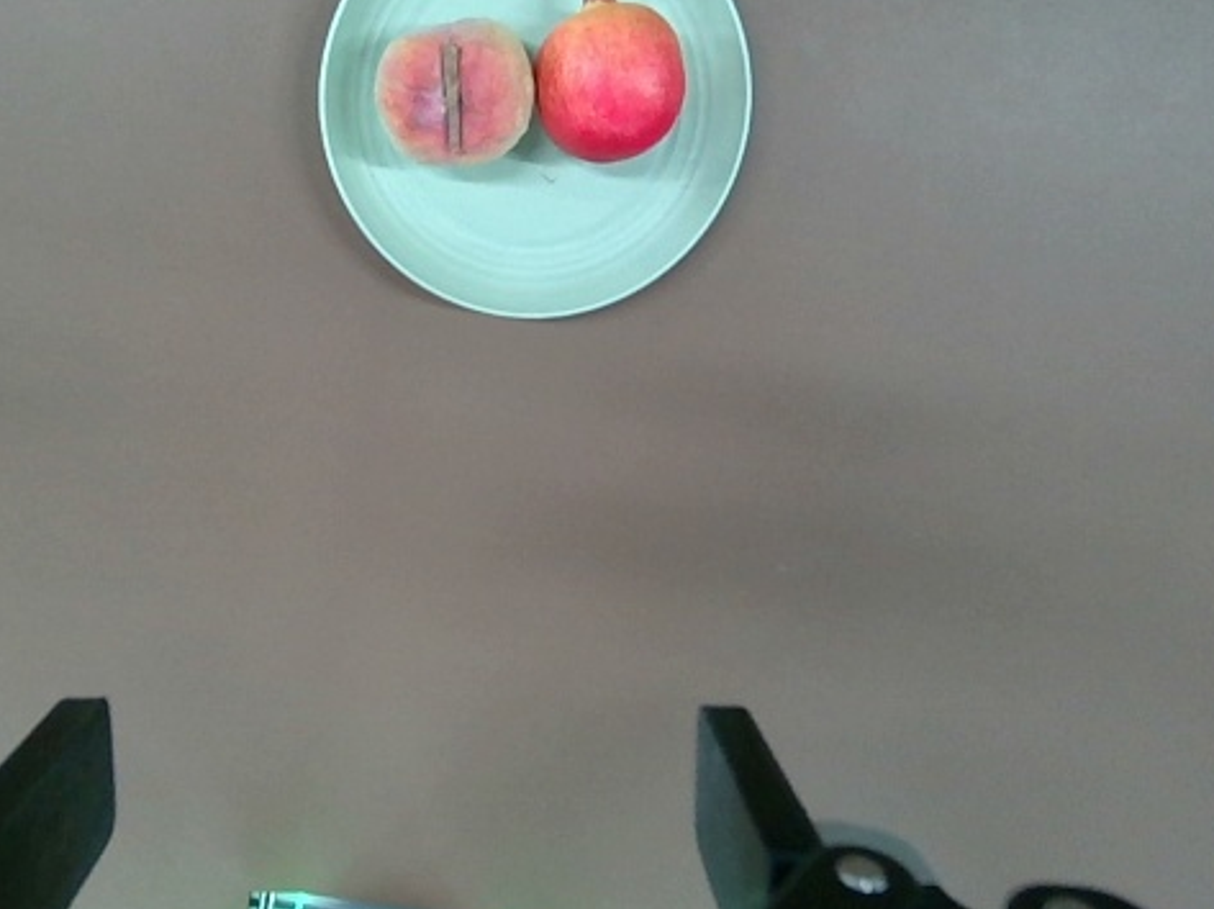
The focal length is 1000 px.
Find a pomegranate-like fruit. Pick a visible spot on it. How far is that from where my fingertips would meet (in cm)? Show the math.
Where the fingertips would meet: at (413, 727), depth ≈ 16.4 cm
Pomegranate-like fruit: at (612, 80), depth ≈ 47.0 cm
Forward = object depth − fingertip depth = 47.0 − 16.4 = 30.6 cm
Right of the fingertips ≈ 7.4 cm
Down from the fingertips ≈ -19.5 cm
Total distance = √(forward² + right² + down²) = √(30.6² + 7.4² + (-19.5)²) = 37.0 cm
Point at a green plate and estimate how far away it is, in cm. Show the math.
Position in the image: (527, 234)
Edge pixels: (322, 95), (750, 95)
Size in the image = 750 − 322 = 428 px
Physical size ≈ 22.5 cm
Depth = focal length × physical size / size in the image = 1000 × 22.5 / 428 = 52.6 cm
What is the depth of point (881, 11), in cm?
53.3
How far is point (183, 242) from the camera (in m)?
0.559
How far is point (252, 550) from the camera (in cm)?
60.8
